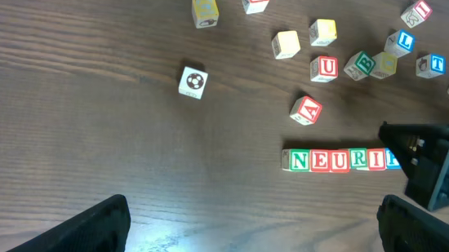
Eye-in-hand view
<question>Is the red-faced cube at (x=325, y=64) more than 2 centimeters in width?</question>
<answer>yes</answer>
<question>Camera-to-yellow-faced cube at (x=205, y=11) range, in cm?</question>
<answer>35.5 centimeters</answer>
